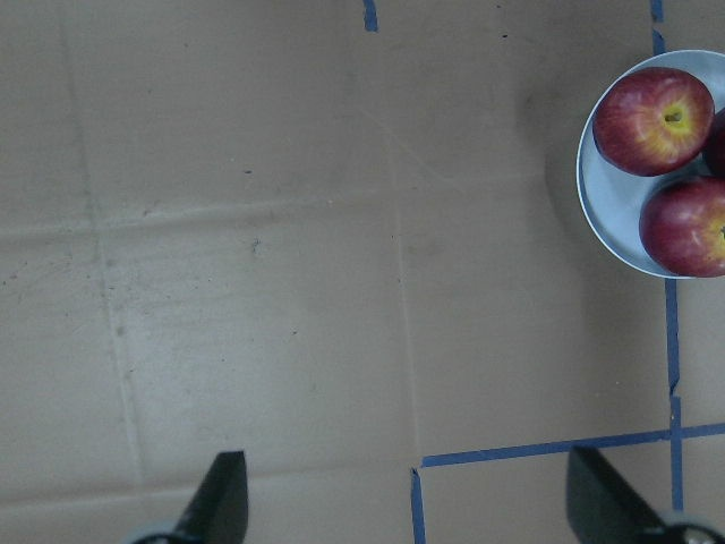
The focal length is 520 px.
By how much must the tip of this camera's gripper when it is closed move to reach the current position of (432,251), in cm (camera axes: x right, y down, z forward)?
(4.3, -7.5, 28.8)

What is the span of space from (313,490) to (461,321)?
20.1 centimetres

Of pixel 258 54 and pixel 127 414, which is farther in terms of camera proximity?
pixel 127 414

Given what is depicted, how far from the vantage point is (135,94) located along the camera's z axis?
0.428 metres

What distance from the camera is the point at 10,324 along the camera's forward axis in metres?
0.444

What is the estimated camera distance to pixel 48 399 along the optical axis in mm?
452

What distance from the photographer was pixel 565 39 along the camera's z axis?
43.2 cm

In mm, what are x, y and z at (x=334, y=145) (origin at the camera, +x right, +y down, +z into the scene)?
(-29, -102, 437)

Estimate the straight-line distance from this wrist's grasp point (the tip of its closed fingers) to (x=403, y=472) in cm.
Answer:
33.2

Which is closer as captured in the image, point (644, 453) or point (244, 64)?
point (244, 64)

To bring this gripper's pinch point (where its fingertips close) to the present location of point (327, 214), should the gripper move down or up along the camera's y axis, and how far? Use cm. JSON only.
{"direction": "up", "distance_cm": 10.5}

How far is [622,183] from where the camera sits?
438 millimetres

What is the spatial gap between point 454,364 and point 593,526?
0.331m

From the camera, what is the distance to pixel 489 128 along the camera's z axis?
0.438 metres

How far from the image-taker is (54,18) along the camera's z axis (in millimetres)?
420

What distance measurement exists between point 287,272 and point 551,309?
23.1cm

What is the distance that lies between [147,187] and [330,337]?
19.8cm

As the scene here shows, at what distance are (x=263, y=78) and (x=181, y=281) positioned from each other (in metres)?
0.183

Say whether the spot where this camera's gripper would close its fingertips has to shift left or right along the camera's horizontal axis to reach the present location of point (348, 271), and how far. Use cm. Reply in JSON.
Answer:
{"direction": "left", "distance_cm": 2.9}

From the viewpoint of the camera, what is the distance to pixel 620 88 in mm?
384

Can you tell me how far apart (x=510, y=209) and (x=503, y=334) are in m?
0.109

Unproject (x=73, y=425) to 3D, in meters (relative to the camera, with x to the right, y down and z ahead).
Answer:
(-0.258, 0.137, 0.455)

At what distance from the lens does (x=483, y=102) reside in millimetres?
436

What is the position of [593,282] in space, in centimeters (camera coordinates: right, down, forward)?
(19.4, 1.2, 45.4)
